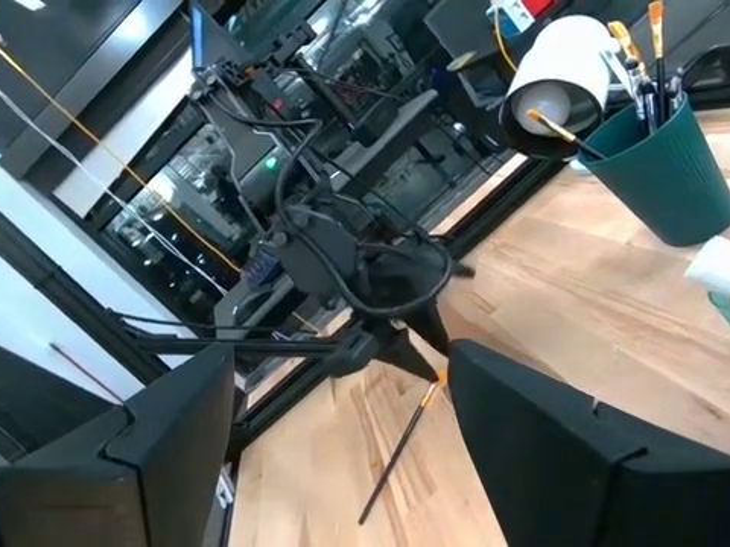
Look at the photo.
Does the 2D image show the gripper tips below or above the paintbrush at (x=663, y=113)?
below
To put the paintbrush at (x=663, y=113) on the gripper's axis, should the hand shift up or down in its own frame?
up
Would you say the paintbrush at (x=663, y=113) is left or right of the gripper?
right
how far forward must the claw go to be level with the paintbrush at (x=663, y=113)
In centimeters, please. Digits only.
31.1
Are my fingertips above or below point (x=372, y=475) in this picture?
above
